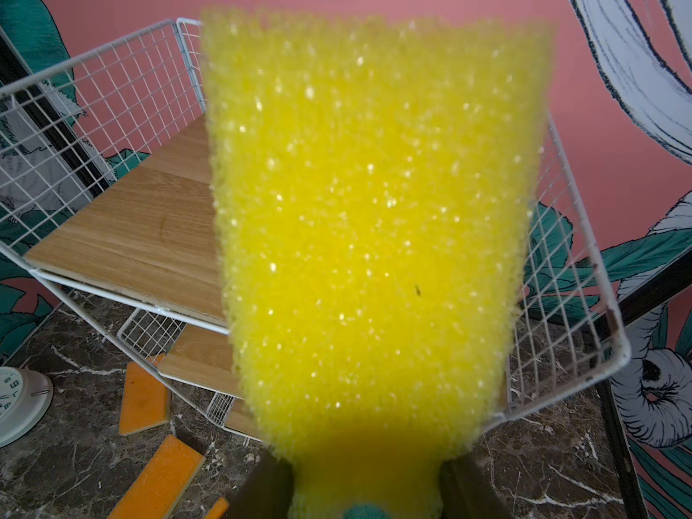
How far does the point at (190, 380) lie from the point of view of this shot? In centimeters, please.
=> 31.5 centimeters.
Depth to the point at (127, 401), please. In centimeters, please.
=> 51.5 centimeters.
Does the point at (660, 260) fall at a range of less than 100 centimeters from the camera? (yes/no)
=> Yes.
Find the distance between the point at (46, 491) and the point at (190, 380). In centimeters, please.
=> 38.3 centimeters.
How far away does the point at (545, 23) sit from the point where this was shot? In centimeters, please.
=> 34.1 centimeters.
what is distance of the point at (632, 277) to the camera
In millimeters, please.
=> 541 millimeters.
